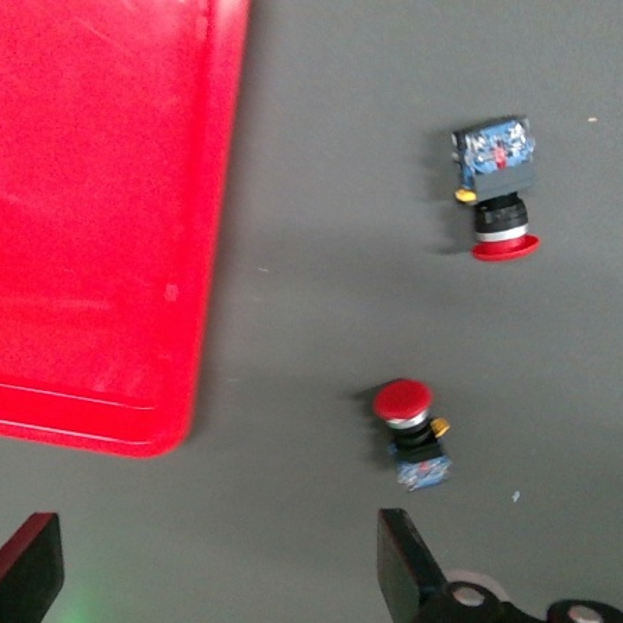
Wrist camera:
Input: If the red-capped button at pixel x=405, y=398 were pushed sideways toward the image's middle, would it go right or left?
Output: left
Input: Suppose the image were accidentally flipped top-to-bottom. On which side of centre would the tray at pixel x=17, y=161 then be, left or right?
Output: left
Input: Say the red-capped button at pixel x=405, y=398 is blown leftward. Does it drift toward the middle or the edge of the image?
Output: the middle
